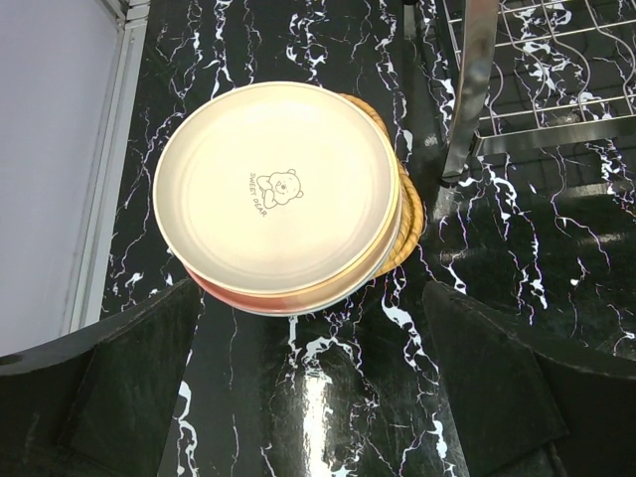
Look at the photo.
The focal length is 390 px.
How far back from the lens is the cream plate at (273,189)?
Approximately 33.4 cm.
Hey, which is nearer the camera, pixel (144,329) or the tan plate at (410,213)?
pixel (144,329)
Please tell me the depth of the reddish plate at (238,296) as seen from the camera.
The depth is 30.5 cm.
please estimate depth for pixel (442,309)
It's 13.2 cm away.
